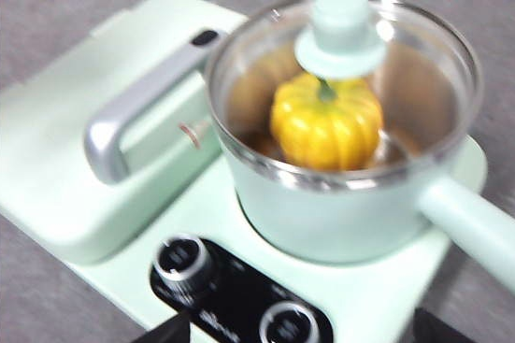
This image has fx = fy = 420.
the pumpkin at (326,120) left or right of hand: Right
the pumpkin at (326,120) approach depth from the fingertips: 7.3 inches
